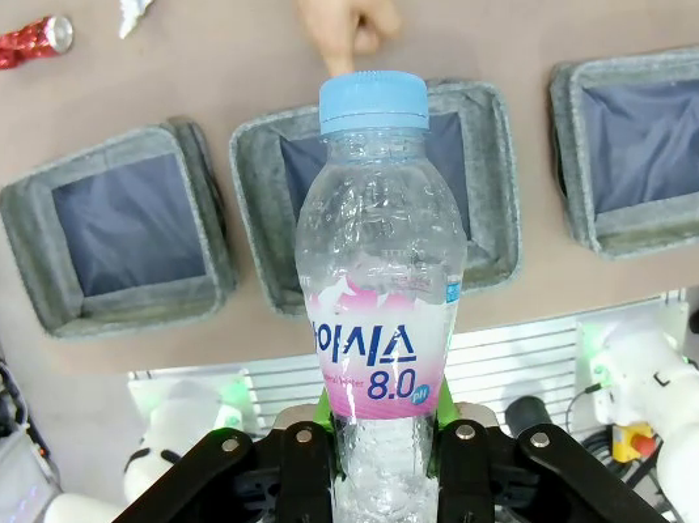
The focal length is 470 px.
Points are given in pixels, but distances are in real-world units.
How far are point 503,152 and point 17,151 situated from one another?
641 mm

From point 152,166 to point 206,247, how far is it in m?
0.15

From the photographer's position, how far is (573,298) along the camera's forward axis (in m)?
0.59

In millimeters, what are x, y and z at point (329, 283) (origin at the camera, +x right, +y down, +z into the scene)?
(-5, 5, 111)

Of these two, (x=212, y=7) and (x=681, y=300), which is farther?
(x=681, y=300)

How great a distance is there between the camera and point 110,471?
1987 mm

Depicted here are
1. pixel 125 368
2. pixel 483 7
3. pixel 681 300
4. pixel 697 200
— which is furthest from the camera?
pixel 681 300

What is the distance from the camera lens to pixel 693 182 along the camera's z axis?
51.5 cm

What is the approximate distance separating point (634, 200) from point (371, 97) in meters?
0.55

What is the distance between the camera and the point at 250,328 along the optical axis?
0.62 meters

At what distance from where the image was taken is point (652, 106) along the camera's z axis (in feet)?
1.61

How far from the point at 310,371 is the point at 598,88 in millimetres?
619

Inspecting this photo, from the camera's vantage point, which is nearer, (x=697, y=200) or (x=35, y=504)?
(x=697, y=200)

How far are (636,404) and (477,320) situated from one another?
34.4 centimetres

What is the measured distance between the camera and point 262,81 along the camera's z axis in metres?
0.52

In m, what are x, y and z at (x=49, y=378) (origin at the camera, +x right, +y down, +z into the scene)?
(-1.375, 0.537, 1.828)

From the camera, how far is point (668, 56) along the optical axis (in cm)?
40.8

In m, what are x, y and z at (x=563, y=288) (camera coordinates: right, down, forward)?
(0.281, 0.036, 0.582)

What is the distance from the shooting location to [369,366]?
0.370 ft

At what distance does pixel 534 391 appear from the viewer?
80.1cm

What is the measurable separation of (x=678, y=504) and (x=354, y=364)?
1.968 ft

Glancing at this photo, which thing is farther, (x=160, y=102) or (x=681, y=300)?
(x=681, y=300)

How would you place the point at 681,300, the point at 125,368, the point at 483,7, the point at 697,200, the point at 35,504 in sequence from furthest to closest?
the point at 35,504 → the point at 681,300 → the point at 125,368 → the point at 697,200 → the point at 483,7
